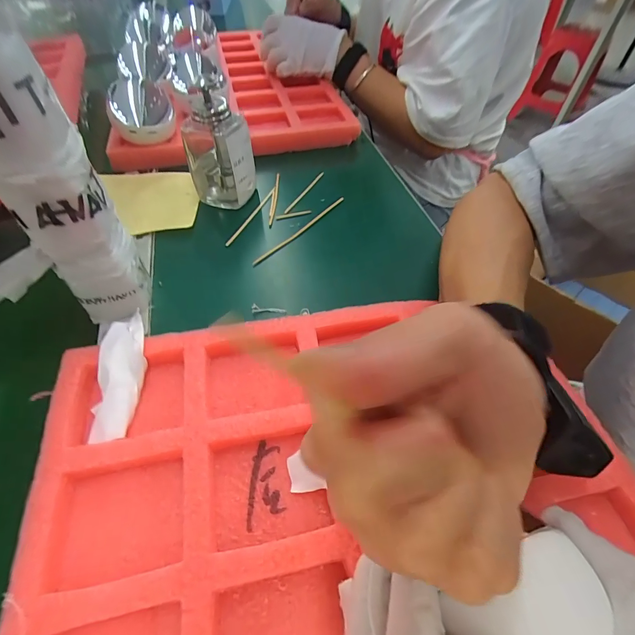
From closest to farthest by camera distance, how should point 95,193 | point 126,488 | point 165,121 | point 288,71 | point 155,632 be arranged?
1. point 155,632
2. point 126,488
3. point 95,193
4. point 165,121
5. point 288,71

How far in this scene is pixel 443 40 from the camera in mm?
477

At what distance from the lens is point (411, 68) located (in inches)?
20.79

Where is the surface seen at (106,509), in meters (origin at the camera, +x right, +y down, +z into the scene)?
(-0.116, 0.105, 0.191)

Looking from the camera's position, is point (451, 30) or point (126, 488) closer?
point (126, 488)

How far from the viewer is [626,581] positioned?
12.7 cm

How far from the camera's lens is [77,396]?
22.0 centimetres

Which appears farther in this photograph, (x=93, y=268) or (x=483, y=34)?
(x=483, y=34)

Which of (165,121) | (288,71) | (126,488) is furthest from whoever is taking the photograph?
(288,71)

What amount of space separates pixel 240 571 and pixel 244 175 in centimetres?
35.2

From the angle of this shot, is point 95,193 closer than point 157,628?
No

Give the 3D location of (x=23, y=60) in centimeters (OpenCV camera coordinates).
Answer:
(-14.5, -12.7, 17.2)

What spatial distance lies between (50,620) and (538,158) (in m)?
0.412

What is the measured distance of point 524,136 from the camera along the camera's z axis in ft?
6.684

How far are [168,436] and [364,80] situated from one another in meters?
0.599

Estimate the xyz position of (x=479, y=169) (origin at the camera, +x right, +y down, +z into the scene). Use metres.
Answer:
(0.344, -0.316, 0.739)

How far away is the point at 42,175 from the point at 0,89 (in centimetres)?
4.3

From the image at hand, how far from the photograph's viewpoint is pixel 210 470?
7.77 inches

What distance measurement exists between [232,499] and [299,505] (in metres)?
0.039

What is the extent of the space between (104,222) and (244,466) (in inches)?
7.55

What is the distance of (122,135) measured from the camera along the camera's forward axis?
426mm

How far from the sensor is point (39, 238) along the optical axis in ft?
0.744

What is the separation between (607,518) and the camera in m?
0.192
